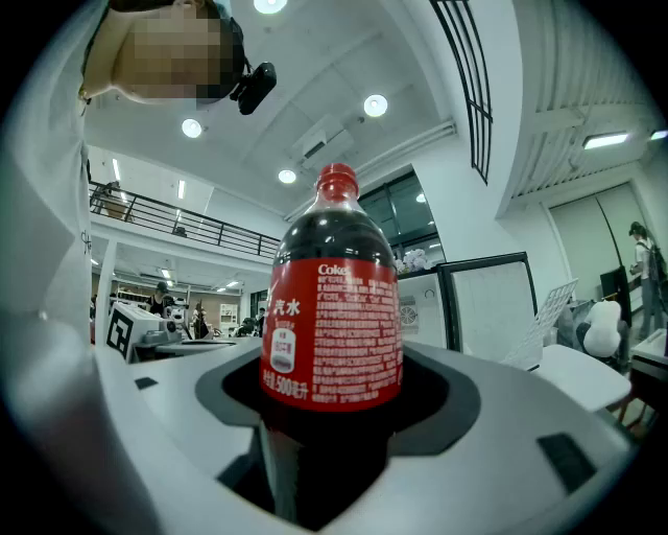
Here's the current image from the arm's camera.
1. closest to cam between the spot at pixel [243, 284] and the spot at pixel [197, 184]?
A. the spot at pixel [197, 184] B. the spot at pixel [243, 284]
A
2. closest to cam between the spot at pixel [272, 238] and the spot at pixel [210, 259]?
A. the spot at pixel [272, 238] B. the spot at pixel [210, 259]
B
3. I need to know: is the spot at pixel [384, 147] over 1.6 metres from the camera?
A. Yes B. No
A
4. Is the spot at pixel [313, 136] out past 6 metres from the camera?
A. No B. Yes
A
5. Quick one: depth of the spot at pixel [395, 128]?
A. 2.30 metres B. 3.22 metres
B
